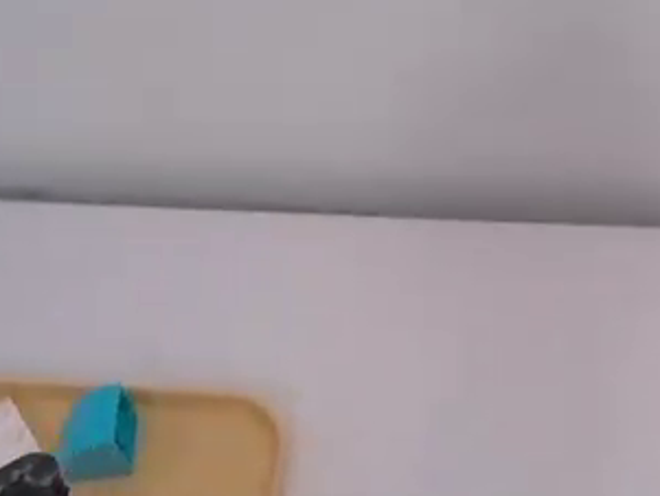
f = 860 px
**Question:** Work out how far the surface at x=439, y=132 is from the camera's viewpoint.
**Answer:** 19.7 inches

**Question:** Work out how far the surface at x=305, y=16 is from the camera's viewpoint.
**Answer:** 18.0 inches

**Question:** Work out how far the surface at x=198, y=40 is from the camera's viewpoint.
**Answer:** 19.1 inches

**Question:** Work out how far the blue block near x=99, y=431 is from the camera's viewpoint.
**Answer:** 16.8 inches

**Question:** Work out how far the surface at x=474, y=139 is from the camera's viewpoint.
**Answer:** 19.6 inches

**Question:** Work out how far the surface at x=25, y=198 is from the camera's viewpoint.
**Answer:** 24.1 inches

